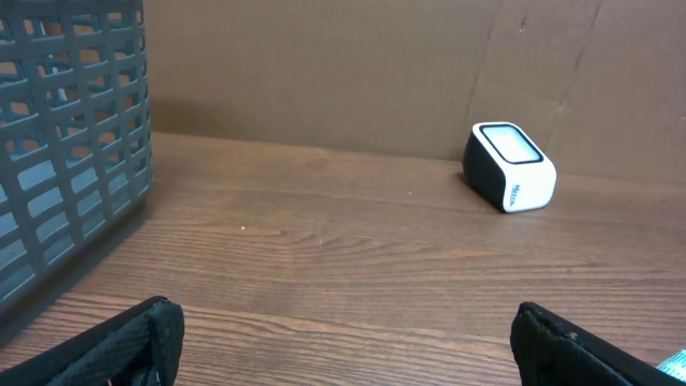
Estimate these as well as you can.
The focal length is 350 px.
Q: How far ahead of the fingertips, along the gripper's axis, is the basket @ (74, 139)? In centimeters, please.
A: 18.4 cm.
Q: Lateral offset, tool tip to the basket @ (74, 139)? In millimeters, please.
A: Left by 206 mm.
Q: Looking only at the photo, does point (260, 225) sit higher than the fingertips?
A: Yes.
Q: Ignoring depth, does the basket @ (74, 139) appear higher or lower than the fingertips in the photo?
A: Higher.
